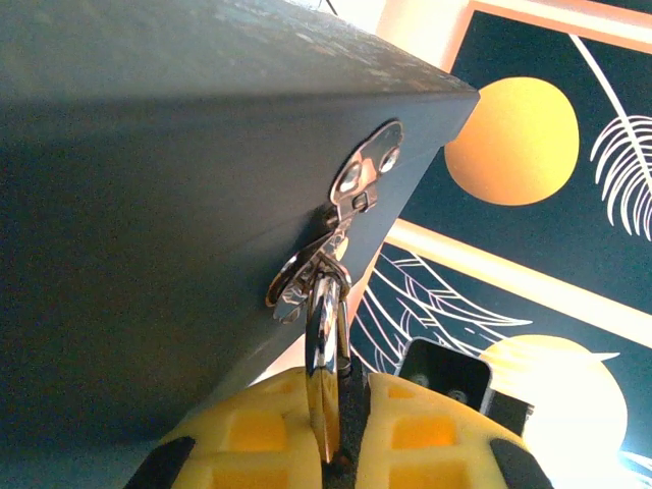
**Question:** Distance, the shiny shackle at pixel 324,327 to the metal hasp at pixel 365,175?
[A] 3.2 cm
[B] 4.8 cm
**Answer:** A

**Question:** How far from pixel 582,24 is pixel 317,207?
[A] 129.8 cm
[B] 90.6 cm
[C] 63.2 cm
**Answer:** C

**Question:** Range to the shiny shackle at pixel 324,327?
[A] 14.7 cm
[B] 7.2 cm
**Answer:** B

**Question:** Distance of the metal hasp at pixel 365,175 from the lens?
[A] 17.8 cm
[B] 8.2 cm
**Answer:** B

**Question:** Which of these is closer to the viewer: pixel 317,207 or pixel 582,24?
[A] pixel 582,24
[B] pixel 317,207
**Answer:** B

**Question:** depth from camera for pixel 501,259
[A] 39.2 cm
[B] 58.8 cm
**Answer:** B

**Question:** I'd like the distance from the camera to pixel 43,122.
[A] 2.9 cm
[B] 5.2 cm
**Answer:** A

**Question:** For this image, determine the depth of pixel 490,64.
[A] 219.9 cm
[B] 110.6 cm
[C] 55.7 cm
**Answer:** C

